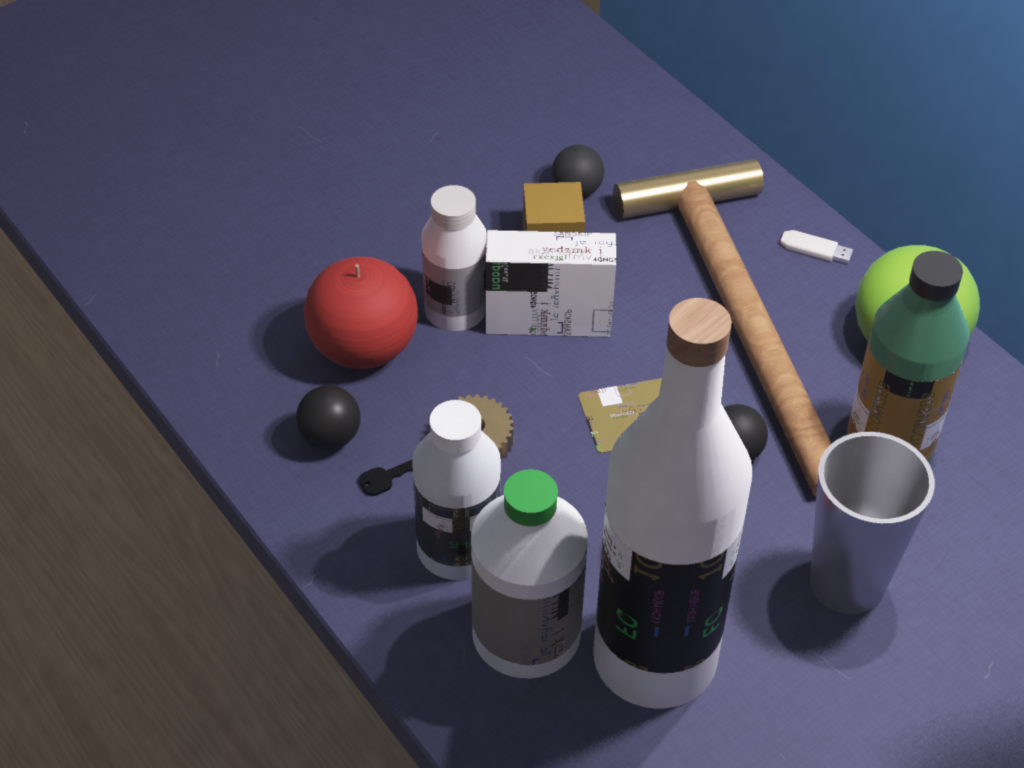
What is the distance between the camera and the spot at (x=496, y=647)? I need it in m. 1.06
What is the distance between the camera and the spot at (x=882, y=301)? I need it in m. 1.19
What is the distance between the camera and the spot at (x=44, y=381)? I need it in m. 2.37
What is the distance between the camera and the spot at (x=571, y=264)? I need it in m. 1.20
